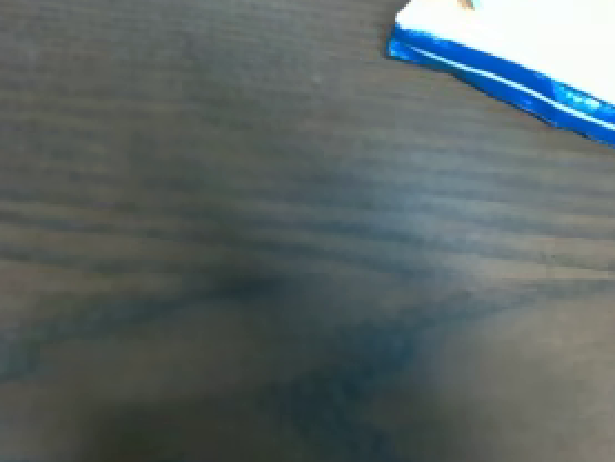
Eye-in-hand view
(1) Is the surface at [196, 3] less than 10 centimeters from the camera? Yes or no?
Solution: No.
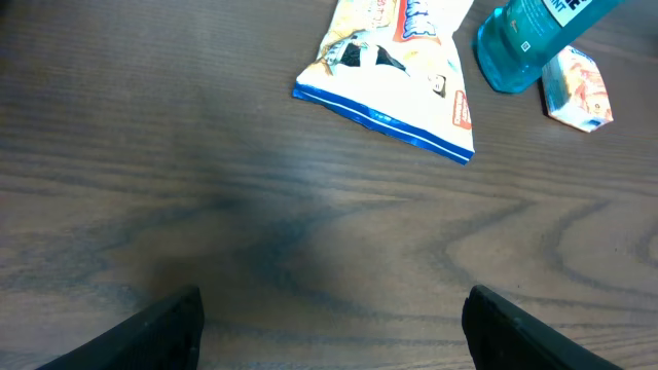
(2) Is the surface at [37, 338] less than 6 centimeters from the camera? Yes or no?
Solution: No.
